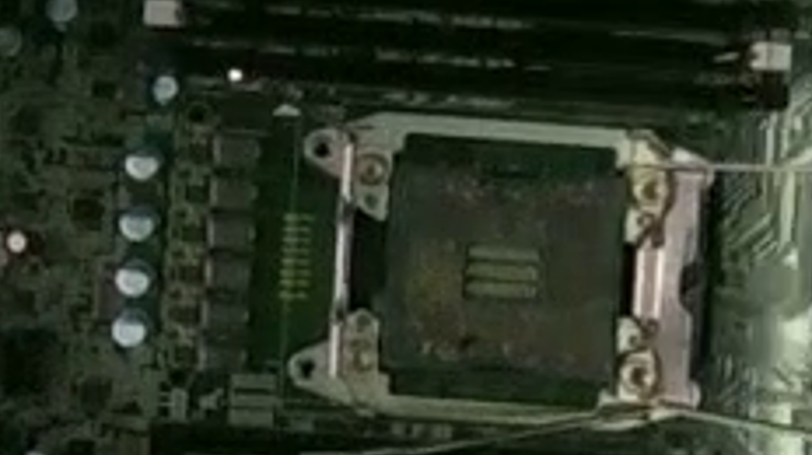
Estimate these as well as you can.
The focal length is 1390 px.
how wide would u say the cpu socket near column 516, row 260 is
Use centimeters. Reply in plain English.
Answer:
The true width of the cpu socket near column 516, row 260 is 8.6 centimeters.
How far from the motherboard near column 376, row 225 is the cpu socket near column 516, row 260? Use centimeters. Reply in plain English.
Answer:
The vector from the cpu socket near column 516, row 260 to the motherboard near column 376, row 225 has a length of 3.6 centimeters.
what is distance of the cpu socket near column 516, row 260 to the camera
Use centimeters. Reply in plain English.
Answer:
The estimated depth of the cpu socket near column 516, row 260 from the camera is 34.9 centimeters.
